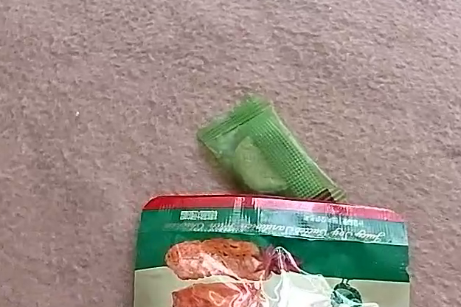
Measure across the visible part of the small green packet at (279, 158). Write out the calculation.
Physical span ≈ 2.1 cm
Endpoints: (245, 187), (299, 143)
Span in pixels = √((299 − 245)² + (187 − 143)²) = 70 px
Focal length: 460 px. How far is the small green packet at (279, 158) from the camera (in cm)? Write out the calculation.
Distance from the camera = focal length × physical span ÷ span in pixels = 460 × 2.1 ÷ 70 = 13.8 cm
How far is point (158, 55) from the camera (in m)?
0.15
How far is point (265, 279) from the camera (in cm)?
11.7
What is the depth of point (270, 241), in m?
0.12
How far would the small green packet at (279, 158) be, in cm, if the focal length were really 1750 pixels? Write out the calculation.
Distance from the camera = focal length × physical span ÷ span in pixels = 1750 × 2.1 ÷ 70 = 52.5 cm
